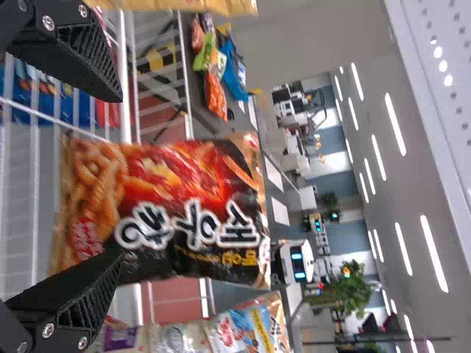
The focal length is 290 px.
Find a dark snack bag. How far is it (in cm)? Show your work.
Position in the image: (180, 205)
Edges: (61, 210), (265, 210)
Apparent size = 265 − 61 = 204 px
Physical size ≈ 19.3 cm
Depth = focal length × physical size ÷ apparent size = 290 × 19.3 ÷ 204 = 27.4 cm
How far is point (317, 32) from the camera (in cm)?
189.7
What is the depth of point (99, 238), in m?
0.24
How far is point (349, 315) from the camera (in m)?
6.33
